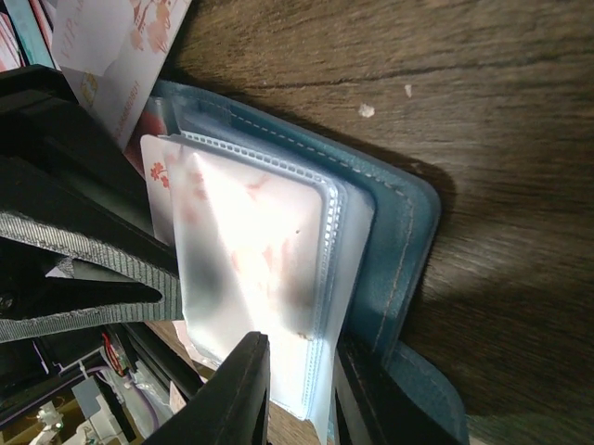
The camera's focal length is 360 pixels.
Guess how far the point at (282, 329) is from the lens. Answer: ~97mm.
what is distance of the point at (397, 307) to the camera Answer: ~76mm.
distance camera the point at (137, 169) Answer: ~128mm.
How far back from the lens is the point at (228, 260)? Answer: ~99mm.
